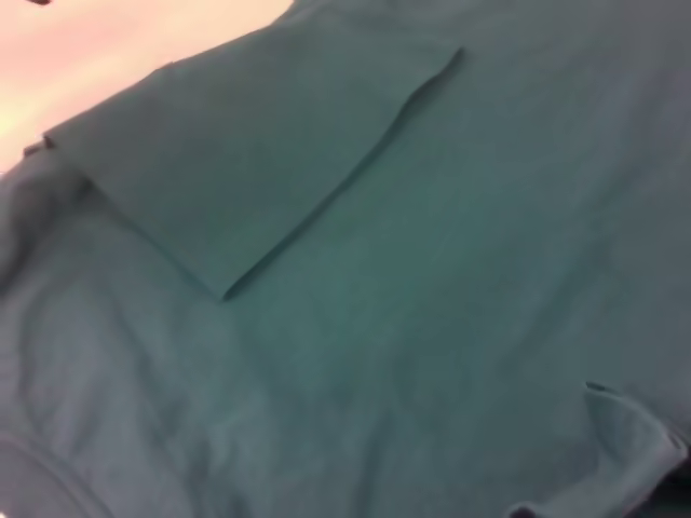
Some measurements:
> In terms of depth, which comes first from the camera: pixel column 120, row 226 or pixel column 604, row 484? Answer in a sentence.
Between pixel column 120, row 226 and pixel column 604, row 484, the lens is nearest to pixel column 604, row 484.
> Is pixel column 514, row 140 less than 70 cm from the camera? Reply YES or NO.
YES
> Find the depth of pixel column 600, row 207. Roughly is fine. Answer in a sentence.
In this image, the depth of pixel column 600, row 207 is roughly 30 cm.
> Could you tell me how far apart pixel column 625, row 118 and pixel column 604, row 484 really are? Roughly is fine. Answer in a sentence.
Going straight from pixel column 625, row 118 to pixel column 604, row 484 covers 18 cm.
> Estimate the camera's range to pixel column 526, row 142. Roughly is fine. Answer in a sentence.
Pixel column 526, row 142 is at a depth of 32 cm.
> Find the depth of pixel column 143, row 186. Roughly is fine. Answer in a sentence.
The z-distance from the camera to pixel column 143, row 186 is 35 cm.
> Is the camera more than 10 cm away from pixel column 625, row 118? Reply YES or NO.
YES
